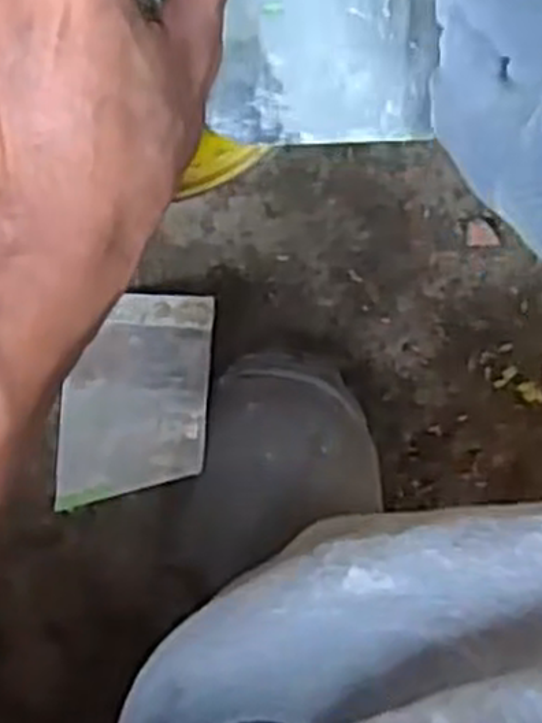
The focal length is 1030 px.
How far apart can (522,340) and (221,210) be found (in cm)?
17.5

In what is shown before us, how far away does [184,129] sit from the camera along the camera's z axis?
334mm

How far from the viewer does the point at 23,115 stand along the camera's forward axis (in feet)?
1.03

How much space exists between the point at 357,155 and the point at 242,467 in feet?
0.55

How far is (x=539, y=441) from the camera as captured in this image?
0.57m

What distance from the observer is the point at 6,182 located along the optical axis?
327 millimetres

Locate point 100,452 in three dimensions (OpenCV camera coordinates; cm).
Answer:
(-8.7, 4.5, 53.4)

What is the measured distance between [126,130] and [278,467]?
0.23m

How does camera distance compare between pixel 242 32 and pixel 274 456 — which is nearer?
pixel 242 32

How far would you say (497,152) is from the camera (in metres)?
0.34

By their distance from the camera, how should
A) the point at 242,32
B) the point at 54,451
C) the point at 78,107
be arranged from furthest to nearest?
the point at 54,451
the point at 242,32
the point at 78,107

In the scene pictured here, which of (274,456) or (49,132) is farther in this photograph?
(274,456)

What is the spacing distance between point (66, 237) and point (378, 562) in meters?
0.14

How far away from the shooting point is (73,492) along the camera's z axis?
21.60 inches

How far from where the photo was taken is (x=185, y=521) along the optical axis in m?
0.52

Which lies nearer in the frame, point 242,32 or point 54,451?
point 242,32

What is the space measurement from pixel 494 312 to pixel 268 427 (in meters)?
0.14

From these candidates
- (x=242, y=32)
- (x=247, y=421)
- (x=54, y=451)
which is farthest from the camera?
(x=54, y=451)

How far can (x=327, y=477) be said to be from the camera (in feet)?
1.65

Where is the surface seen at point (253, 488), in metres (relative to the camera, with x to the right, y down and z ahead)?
(-0.008, 0.059, 0.505)

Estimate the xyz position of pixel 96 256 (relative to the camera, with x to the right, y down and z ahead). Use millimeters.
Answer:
(-56, -34, 328)

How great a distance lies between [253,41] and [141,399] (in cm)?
21.3

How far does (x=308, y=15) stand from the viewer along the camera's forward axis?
0.36 metres
